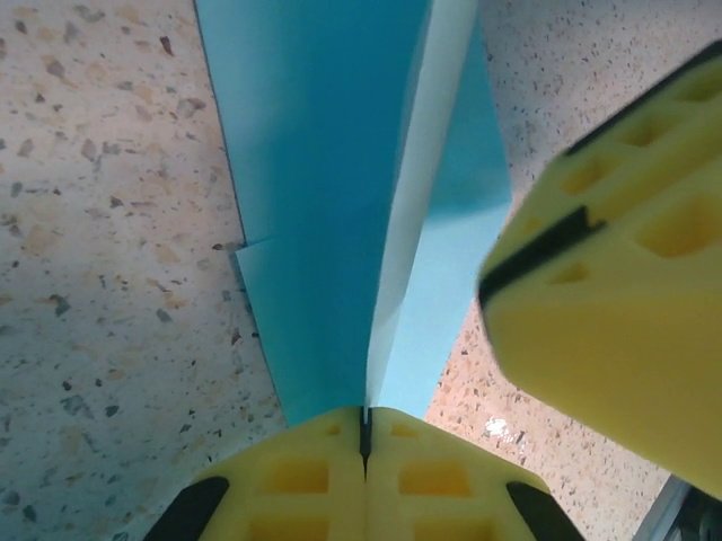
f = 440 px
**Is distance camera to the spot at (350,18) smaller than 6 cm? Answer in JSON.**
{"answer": false}

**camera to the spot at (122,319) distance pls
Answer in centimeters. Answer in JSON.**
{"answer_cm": 8.1}

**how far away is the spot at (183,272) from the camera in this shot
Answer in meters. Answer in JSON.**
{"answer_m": 0.088}

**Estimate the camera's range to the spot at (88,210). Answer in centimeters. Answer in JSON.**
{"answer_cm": 7.8}

